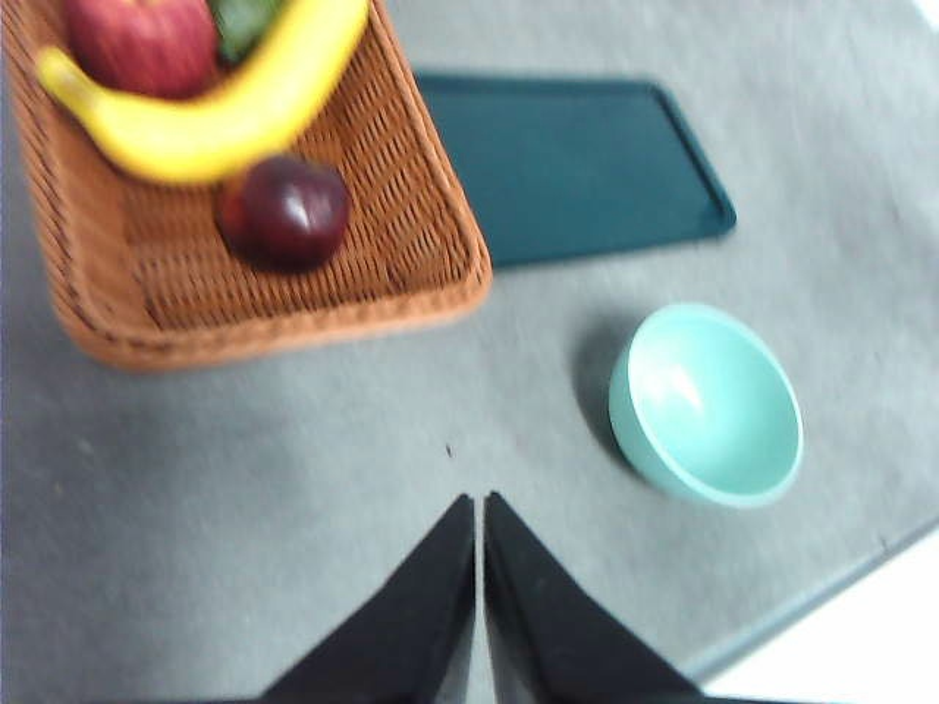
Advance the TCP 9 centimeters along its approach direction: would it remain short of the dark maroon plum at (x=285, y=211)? yes
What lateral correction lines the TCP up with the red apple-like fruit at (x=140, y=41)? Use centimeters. left: 16.2 centimeters
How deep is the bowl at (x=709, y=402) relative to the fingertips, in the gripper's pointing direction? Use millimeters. 307 millimeters
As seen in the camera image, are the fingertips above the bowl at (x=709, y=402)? no
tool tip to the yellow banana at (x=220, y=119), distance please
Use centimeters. 29.0 centimeters
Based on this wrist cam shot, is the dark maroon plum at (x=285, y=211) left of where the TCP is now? yes
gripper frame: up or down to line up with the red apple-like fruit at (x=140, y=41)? up
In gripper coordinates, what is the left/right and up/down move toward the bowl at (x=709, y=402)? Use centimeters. right: 15.4 centimeters, down: 11.9 centimeters
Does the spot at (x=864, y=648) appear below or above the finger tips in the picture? below
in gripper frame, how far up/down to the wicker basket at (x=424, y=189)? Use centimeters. up: 2.7 centimeters
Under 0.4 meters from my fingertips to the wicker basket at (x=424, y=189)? yes
